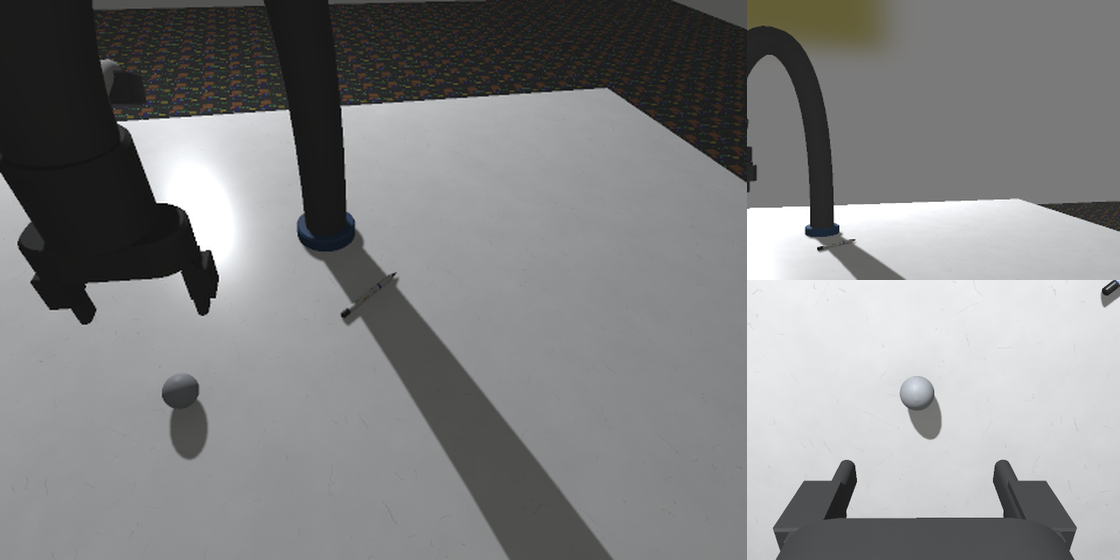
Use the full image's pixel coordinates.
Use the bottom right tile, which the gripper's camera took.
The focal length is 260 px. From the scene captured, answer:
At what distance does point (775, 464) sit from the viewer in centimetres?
33.3

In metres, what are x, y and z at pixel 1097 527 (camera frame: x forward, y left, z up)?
(0.398, -0.242, -0.159)

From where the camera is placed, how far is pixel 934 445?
0.328 meters

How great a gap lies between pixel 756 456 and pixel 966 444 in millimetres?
266

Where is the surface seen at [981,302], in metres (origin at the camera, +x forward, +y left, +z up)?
(0.257, -0.047, 0.115)

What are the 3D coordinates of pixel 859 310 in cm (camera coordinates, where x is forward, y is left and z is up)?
(25.6, 7.4, 10.9)

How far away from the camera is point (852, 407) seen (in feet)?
0.989

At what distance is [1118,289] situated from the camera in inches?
10.09

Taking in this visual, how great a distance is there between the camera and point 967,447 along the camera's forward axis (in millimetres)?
330

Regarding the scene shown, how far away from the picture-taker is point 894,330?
0.266 metres

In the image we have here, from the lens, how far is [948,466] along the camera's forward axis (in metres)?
0.342

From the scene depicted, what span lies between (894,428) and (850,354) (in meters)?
0.098

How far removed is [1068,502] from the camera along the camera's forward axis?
37.5 centimetres

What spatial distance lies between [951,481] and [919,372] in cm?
15.5

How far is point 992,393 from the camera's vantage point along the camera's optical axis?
0.299 m
